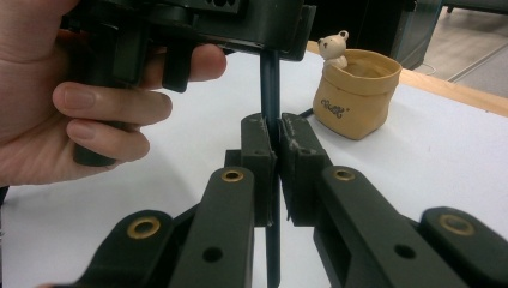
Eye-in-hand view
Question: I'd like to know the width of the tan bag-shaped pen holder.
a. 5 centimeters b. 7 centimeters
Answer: b

